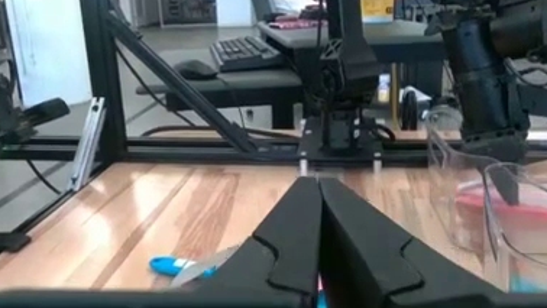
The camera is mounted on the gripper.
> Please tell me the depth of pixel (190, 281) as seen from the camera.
I'd estimate 17.2 in.
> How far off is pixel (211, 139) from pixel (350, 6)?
About 12.0 in, straight-line.
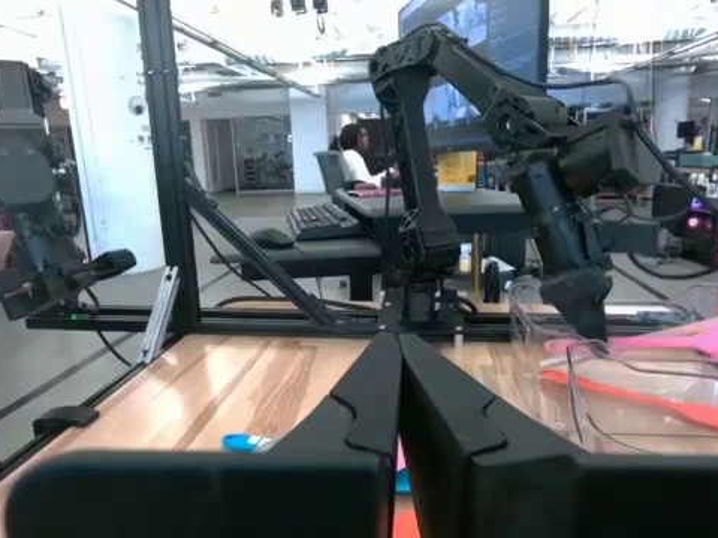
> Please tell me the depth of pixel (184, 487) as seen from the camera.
I'd estimate 1.3 in.
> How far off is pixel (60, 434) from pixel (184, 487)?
About 22.0 in, straight-line.
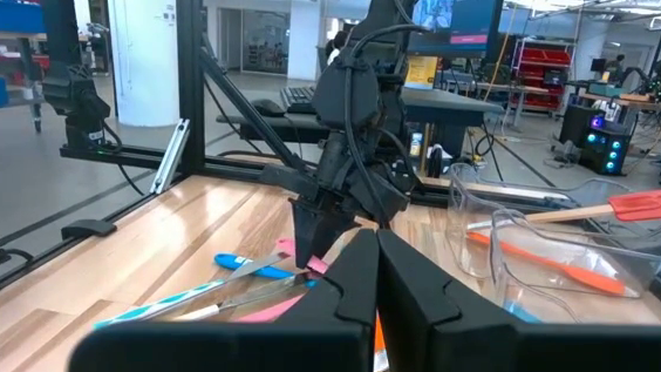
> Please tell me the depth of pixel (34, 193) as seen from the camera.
I'd estimate 96.8 in.
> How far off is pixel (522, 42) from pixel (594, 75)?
About 40.5 in, straight-line.
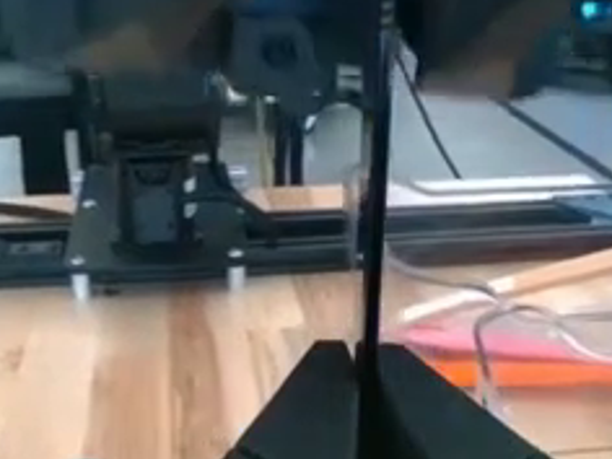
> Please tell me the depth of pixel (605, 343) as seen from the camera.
I'd estimate 19.9 in.
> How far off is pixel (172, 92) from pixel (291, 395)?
About 18.6 in, straight-line.
